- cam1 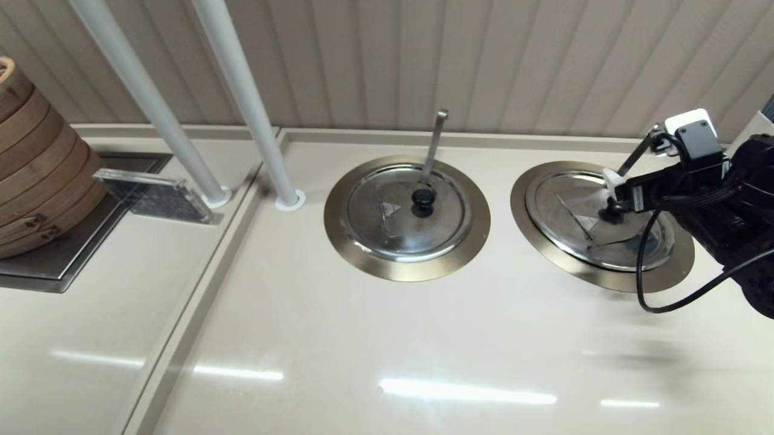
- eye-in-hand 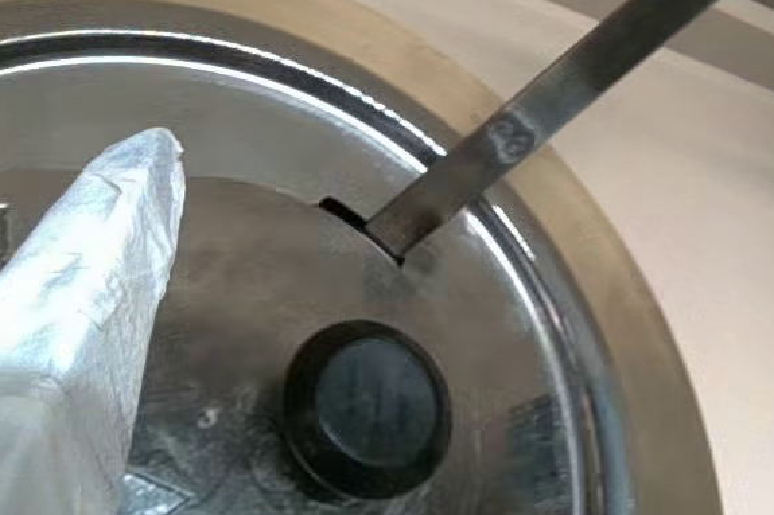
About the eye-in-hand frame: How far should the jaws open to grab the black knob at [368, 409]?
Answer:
Maybe 0.043 meters.
